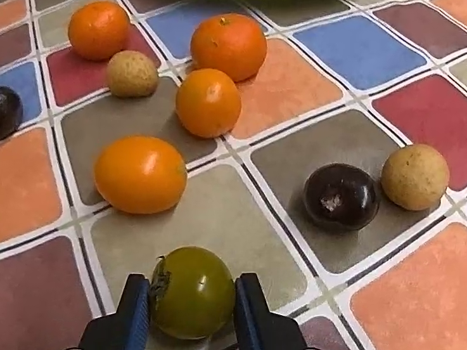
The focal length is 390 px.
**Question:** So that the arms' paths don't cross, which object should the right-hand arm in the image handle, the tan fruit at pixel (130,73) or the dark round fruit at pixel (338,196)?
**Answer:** The dark round fruit

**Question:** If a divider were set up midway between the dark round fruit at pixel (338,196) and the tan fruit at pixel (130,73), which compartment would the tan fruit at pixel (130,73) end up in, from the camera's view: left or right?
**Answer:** Left

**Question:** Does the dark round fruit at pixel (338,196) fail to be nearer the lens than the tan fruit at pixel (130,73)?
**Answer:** No

